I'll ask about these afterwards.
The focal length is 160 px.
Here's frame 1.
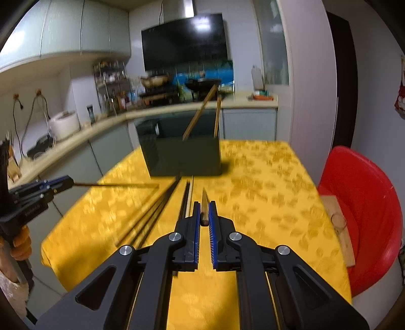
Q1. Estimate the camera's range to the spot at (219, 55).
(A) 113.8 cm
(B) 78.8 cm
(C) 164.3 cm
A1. A

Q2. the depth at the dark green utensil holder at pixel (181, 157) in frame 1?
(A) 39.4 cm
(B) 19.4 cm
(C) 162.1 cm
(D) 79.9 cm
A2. A

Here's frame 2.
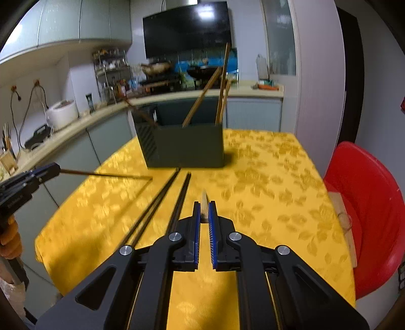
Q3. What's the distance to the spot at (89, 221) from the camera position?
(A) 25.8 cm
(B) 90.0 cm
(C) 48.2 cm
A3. A

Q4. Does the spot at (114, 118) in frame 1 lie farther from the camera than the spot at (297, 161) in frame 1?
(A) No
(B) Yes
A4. B

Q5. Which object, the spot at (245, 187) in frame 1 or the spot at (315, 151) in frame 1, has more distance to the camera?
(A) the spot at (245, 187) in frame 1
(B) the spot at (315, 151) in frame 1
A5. B

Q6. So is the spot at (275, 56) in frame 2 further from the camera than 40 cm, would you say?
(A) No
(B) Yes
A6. B

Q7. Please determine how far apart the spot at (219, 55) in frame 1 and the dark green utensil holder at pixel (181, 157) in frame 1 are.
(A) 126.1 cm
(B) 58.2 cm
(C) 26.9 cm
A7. A

